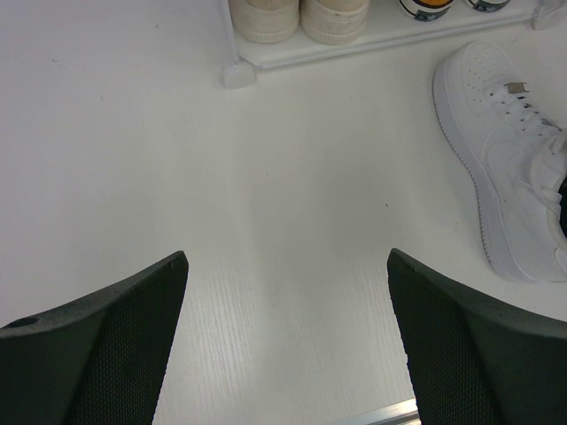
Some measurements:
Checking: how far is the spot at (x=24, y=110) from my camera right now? 40.5 centimeters
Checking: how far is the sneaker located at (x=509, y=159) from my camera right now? 33.6 centimeters
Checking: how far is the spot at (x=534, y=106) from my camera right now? 33.9 centimeters
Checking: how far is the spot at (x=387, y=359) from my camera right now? 36.4 centimeters
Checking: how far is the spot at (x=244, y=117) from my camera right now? 41.2 centimeters
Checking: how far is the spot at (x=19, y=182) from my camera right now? 38.8 centimeters
